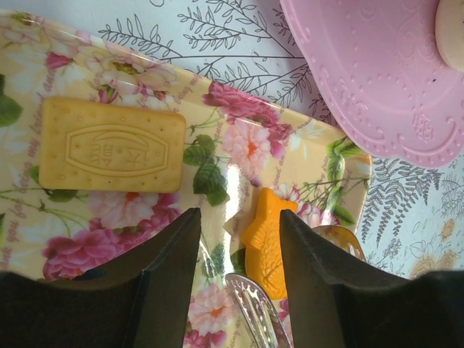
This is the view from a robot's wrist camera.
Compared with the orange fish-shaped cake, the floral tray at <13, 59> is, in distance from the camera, closer.
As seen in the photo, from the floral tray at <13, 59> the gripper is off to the right.
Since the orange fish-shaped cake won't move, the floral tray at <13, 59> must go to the right in the image to meet it.
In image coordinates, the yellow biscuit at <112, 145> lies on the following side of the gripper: left.
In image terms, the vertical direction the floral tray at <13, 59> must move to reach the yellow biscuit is down.
